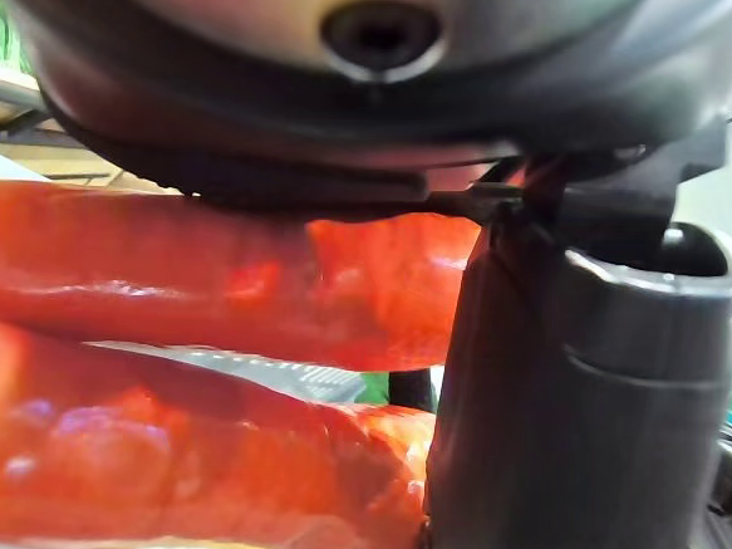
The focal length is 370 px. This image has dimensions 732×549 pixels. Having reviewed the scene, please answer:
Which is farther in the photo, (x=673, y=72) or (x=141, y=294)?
(x=141, y=294)

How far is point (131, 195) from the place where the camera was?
7.2cm

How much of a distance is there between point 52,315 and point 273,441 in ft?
0.149

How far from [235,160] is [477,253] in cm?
4.3

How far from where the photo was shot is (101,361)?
0.071 m

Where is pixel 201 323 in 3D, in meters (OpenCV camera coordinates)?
(-0.032, 0.010, 0.073)

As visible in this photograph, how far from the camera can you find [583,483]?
5.0 centimetres

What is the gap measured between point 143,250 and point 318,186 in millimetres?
34

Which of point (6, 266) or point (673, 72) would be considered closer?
point (673, 72)

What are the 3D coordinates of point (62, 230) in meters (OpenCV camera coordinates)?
(-0.053, -0.008, 0.068)

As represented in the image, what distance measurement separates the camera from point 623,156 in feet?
0.174

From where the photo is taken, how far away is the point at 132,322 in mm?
71

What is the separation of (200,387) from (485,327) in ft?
0.181

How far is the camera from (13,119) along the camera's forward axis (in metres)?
0.459

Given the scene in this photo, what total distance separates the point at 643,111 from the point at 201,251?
0.072 metres

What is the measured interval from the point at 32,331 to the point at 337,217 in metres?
0.059

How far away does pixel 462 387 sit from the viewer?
65 mm

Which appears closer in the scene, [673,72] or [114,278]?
[673,72]

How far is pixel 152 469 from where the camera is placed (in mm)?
65

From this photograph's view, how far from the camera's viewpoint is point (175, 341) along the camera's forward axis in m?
0.075

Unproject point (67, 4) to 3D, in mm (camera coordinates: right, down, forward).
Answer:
(-32, -29, 41)
